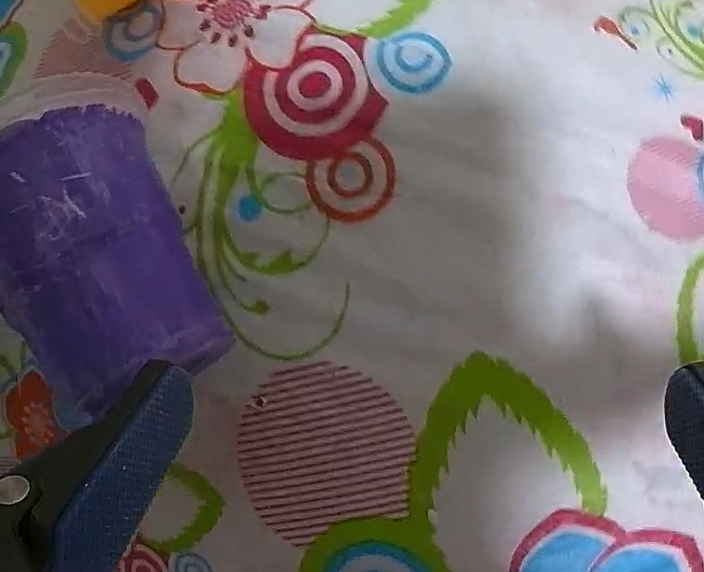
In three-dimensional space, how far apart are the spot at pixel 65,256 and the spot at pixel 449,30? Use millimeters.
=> roughly 147mm
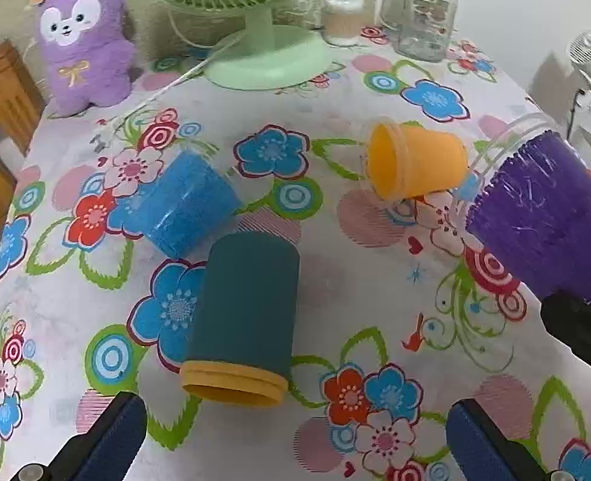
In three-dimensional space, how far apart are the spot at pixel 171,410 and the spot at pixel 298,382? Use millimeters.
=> roughly 92mm
